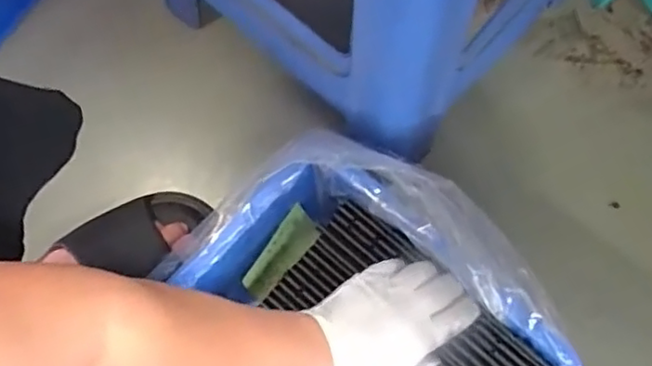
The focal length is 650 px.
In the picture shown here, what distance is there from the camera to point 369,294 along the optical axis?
1.642 feet

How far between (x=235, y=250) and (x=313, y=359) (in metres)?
0.162

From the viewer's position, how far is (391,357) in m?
0.497

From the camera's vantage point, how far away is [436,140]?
2.245 feet

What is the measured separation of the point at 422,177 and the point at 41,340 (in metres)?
0.373

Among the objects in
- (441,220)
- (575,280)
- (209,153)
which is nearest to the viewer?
(441,220)

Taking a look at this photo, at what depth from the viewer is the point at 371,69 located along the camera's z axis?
0.542 m

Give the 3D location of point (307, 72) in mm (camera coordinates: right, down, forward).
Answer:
(-17, -102, 601)

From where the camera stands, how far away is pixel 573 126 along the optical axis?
70.2 cm

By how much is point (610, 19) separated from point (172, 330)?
2.067 ft

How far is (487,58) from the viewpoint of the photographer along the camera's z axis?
0.603 metres

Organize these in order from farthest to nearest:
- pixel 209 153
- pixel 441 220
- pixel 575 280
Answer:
pixel 209 153 > pixel 575 280 > pixel 441 220

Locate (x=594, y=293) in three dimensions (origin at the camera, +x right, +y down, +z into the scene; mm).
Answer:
(268, 110, 646)

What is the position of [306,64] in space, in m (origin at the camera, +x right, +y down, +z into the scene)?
(-0.018, -0.110, 0.601)

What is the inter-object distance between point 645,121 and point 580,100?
74 millimetres

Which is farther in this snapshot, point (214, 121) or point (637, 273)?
point (214, 121)

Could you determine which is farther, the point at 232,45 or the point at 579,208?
the point at 232,45

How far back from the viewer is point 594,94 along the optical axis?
2.346 feet

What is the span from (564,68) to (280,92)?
0.317 metres

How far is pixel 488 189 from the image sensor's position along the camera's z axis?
0.674 meters

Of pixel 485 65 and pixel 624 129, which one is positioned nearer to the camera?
pixel 485 65

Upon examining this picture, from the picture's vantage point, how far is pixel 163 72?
2.447 ft

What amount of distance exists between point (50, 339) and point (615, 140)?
61.7cm
